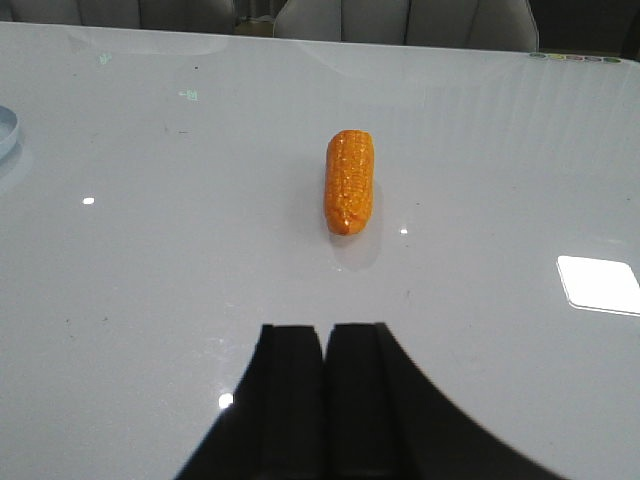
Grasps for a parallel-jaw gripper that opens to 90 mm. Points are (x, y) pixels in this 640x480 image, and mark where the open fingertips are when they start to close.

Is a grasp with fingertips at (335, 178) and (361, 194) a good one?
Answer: No

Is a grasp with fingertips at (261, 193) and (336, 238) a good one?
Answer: No

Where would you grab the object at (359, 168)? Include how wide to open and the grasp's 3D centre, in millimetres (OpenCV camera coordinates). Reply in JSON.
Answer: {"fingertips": [[313, 192], [382, 195]], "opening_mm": 60, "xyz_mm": [27, -30, 426]}

